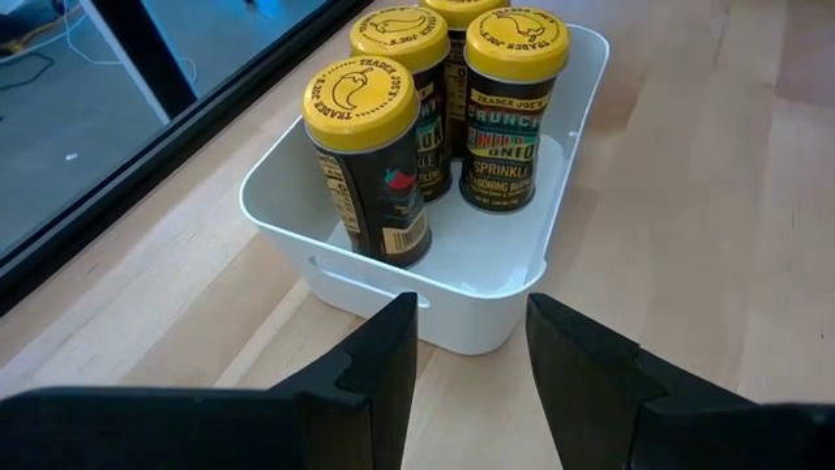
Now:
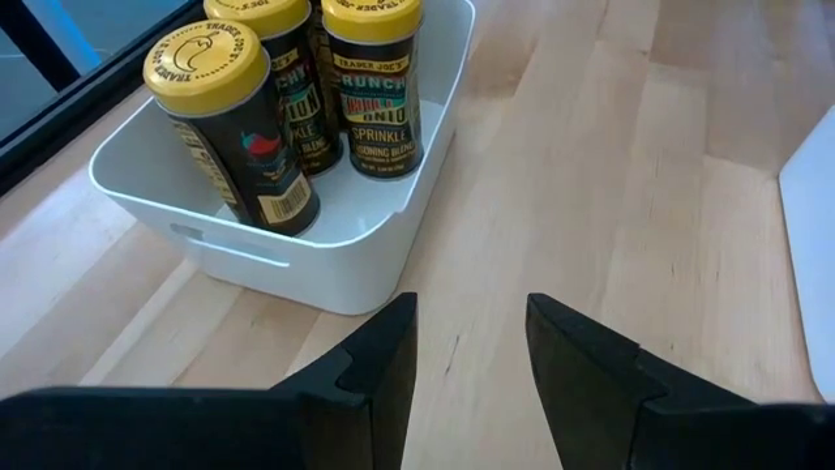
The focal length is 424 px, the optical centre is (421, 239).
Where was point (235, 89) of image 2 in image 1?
[390, 128]
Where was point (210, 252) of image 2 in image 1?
[339, 283]
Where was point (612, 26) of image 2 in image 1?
[730, 58]
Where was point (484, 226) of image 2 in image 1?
[602, 269]
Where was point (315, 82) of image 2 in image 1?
[442, 114]
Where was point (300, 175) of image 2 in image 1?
[423, 208]
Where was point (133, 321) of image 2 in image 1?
[250, 341]
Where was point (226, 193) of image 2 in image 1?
[350, 223]
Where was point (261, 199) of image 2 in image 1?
[385, 230]
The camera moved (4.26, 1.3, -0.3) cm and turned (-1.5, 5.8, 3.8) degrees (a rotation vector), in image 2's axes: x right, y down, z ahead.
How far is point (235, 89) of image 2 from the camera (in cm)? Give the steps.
Same point in image 1: (390, 128)
Lens distortion: small
Without the rotation = (390, 128) rotated by (1.5, -5.8, -3.8) degrees = (338, 118)
Shift in x = 338 − 235 = 103 px
Pixels from centre = 338 − 421 = -83 px
Depth = (focal length × move right − pixels from centre × move ahead) / shift = (424 × 4.26 − (-83) × (-0.3)) / 103 = (1806.24 − 24.9) / 103 = 1781.34 / 103 = 17.3 cm
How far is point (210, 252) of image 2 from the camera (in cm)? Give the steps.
Same point in image 1: (339, 283)
Lens distortion: small
Without the rotation = (339, 283) rotated by (1.5, -5.8, -3.8) degrees = (297, 280)
Shift in x = 297 − 210 = 87 px
Pixels from centre = 297 − 421 = -124 px
Depth = (focal length × move right − pixels from centre × move ahead) / shift = (424 × 4.26 − (-124) × (-0.3)) / 87 = (1806.24 − 37.2) / 87 = 1769.04 / 87 = 20.3 cm
